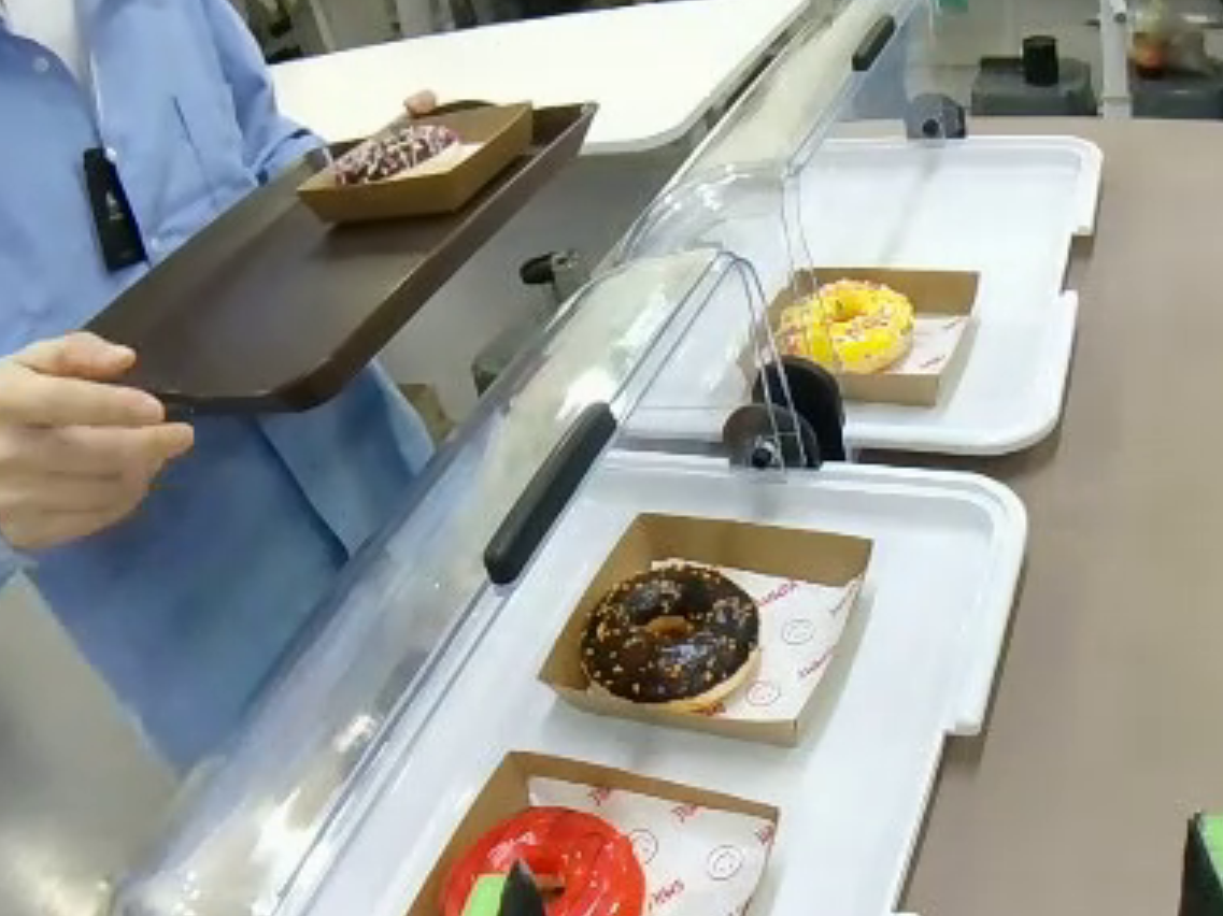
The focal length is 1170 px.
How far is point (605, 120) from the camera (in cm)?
129.5
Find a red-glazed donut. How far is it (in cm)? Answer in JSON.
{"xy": [579, 856], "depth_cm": 48.7}
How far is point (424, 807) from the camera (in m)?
0.562
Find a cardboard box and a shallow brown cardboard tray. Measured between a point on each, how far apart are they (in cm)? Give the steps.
Cardboard box: at (795, 556), depth ≈ 63.5 cm
Shallow brown cardboard tray: at (492, 801), depth ≈ 53.0 cm
Difference across the image ≈ 18.4 cm
Depth difference = 63.5 − 53.0 = 10.5 cm
Straight-line distance = √(difference across the image² + depth difference²) = √(18.4² + 10.5²) = 21.2 cm
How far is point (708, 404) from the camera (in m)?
0.753
